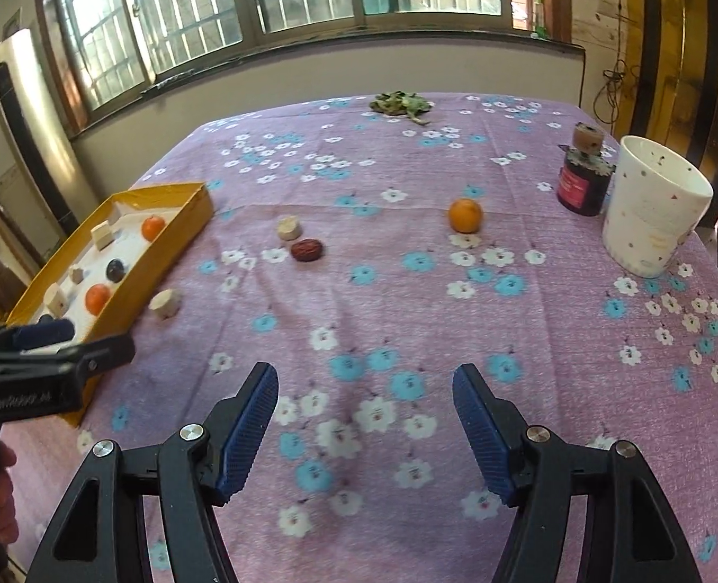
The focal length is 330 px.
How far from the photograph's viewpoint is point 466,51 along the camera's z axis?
94.1 cm

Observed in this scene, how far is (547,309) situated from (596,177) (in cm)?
15.9

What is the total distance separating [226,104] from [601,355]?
61.30 inches

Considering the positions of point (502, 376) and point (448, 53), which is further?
point (448, 53)

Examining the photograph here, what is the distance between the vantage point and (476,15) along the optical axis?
2.901 feet

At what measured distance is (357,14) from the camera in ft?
3.130

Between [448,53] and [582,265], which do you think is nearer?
[582,265]

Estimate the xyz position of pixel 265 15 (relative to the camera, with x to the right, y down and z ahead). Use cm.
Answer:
(-41.9, -121.3, 100.3)

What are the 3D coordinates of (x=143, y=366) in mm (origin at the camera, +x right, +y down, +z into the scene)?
(-186, 65, 231)

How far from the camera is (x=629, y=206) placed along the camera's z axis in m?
0.193

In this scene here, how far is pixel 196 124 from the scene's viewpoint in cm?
127.7

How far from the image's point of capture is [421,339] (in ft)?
0.716

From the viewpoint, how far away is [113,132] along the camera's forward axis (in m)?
1.292

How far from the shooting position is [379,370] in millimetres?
207

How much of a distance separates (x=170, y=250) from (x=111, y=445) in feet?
0.955

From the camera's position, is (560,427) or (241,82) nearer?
(560,427)

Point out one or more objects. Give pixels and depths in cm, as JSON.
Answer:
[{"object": "tray", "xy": [173, 243], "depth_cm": 30.9}]

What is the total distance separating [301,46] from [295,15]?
0.234m
